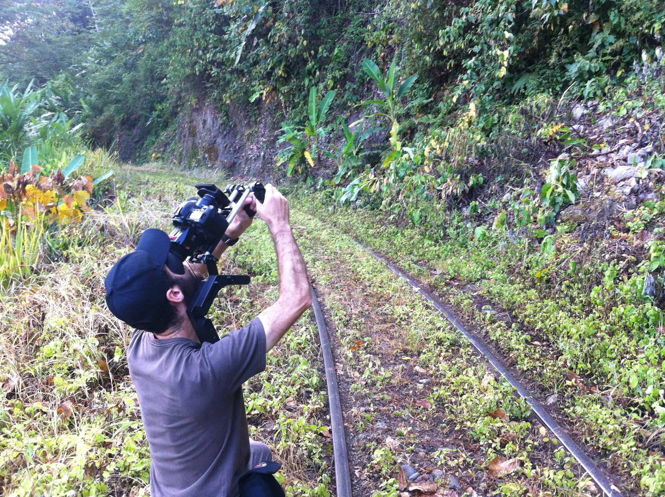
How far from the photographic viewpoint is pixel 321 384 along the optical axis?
3994 mm

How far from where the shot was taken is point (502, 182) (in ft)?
24.0

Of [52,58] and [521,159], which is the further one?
[52,58]

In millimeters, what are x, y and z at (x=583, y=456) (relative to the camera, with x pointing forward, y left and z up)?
(2959, -1726, -1424)

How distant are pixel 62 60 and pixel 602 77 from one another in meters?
30.3

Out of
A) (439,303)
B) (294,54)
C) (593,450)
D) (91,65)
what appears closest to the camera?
(593,450)

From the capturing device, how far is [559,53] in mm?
7824

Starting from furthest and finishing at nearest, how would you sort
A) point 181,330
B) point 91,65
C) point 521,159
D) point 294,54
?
point 91,65, point 294,54, point 521,159, point 181,330

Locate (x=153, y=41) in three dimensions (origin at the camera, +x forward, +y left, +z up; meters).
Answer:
(22.30, 9.27, 10.71)

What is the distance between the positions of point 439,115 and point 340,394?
7665mm

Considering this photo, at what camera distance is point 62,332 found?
430cm

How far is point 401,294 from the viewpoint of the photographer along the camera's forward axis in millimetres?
5656

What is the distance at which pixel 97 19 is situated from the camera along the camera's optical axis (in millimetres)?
26750

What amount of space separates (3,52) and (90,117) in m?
7.63

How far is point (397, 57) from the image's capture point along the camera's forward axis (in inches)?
453

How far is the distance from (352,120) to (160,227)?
8.42 meters

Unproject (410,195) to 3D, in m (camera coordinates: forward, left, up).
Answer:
(8.78, -1.59, 1.07)

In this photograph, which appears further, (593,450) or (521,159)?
(521,159)

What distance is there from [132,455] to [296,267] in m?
2.14

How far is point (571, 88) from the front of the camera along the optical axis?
7.25 meters

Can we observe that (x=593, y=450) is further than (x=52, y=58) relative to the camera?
No

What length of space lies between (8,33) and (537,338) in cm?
3372

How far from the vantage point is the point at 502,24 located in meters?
7.93
